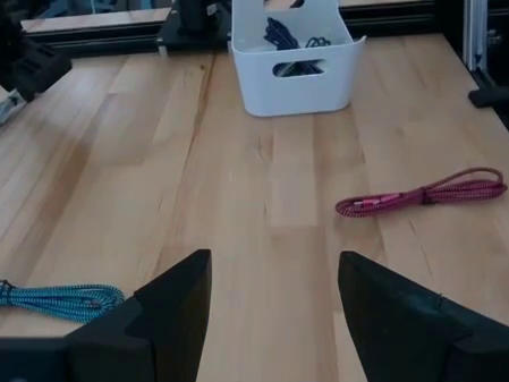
With respect to the fingers, the white bin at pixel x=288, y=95 is located on the right.
To be level with the white bin, the gripper must still advance 33.4 centimeters.
In the tool frame, the up-or-down offset from the tool line to the white bin is 3.3 centimeters up.
